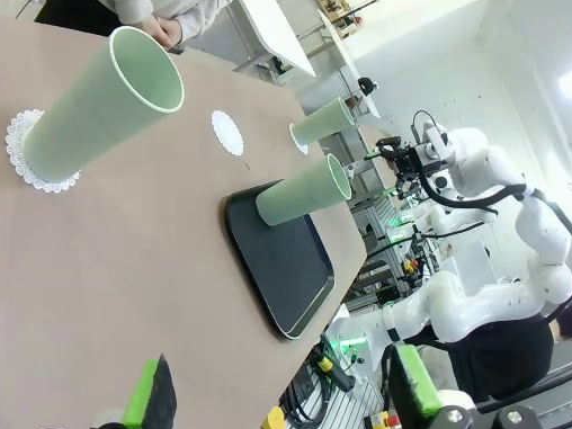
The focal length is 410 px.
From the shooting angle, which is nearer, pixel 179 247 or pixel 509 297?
pixel 179 247

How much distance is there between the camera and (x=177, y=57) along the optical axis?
688mm

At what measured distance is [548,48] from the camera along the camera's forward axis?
8.813 ft

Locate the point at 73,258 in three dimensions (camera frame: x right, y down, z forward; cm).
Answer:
(-20.7, 4.2, 36.0)

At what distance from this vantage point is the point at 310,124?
3.529 feet

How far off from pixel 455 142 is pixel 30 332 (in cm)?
91.0

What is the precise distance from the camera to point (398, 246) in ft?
9.061

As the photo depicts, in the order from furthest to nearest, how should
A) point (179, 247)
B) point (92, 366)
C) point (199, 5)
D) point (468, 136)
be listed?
1. point (468, 136)
2. point (199, 5)
3. point (179, 247)
4. point (92, 366)

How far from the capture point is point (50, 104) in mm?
392

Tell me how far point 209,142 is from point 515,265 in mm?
5669

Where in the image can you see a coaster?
(19, 154)

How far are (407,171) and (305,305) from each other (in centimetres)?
40.9

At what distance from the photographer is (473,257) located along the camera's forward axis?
2.712 metres

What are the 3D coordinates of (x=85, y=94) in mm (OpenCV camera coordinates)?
(-159, -95, 286)

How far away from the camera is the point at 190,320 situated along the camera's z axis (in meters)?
0.478

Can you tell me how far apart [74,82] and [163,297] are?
26.0 centimetres

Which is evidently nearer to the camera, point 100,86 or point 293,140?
point 100,86

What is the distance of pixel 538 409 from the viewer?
9.858 feet
